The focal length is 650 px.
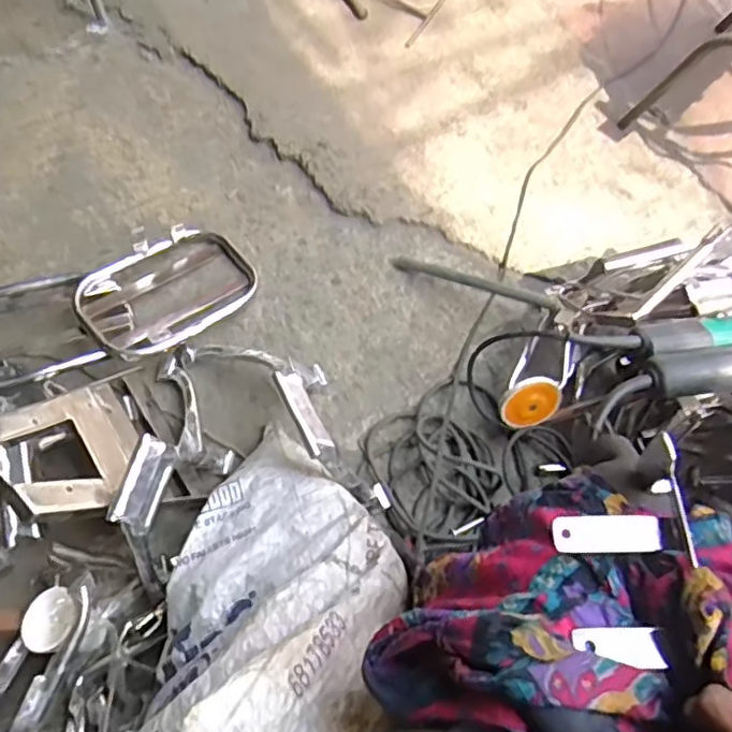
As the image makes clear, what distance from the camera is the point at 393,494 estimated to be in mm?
1022

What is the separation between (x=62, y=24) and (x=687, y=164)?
56.64 inches

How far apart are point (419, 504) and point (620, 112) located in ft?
3.050

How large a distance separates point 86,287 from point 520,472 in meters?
0.789

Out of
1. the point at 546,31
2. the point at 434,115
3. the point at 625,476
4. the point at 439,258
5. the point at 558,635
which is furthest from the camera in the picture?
the point at 546,31

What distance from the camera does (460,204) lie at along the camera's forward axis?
1254 millimetres

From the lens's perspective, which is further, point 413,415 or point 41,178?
point 41,178

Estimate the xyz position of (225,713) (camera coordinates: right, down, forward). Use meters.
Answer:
(-0.108, 0.267, 0.496)

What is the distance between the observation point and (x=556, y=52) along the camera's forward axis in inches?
57.35

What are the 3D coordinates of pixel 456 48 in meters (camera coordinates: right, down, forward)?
(0.202, -0.708, 1.451)

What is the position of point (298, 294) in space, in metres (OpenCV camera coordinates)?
(-0.123, -0.130, 1.180)

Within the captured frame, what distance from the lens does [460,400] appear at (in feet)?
3.579

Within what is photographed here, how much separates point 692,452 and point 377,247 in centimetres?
63.7

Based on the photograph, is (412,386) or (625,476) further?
(412,386)

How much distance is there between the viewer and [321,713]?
22.10 inches

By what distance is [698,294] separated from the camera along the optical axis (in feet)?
3.162

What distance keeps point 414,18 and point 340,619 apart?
135.6 cm

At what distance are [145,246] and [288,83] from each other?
507 millimetres

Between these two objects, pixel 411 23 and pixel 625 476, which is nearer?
pixel 625 476

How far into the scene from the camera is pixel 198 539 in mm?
840

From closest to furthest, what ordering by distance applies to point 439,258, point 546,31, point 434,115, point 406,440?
point 406,440 → point 439,258 → point 434,115 → point 546,31

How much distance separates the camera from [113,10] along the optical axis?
1.493 m

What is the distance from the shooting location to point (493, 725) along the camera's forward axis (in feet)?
1.409
